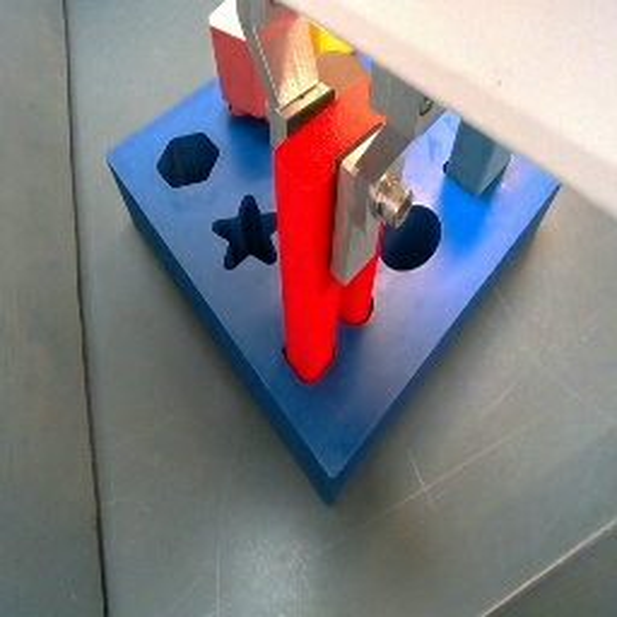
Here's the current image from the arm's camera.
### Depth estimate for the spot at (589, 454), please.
0.220 meters

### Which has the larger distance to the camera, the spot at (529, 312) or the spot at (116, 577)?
the spot at (529, 312)

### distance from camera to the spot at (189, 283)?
0.227 meters

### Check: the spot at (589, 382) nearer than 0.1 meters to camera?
no

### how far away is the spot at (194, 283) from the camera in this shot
0.216 meters

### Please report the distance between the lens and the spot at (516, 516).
0.207 meters

